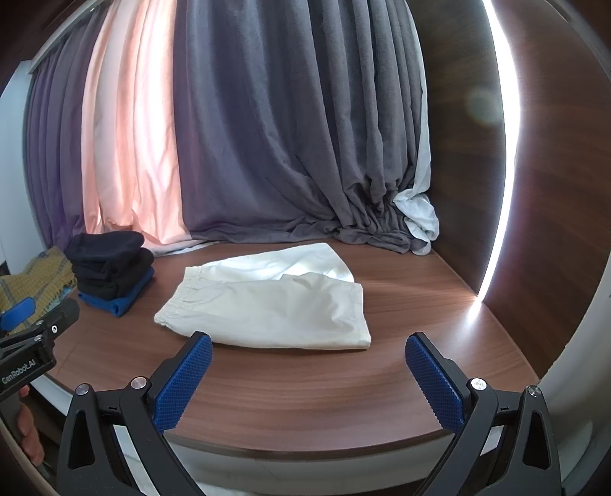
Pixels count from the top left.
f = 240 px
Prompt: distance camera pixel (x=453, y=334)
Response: 35.4 centimetres

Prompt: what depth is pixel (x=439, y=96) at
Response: 43.4 centimetres

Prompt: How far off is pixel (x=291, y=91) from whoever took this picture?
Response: 52.7 centimetres

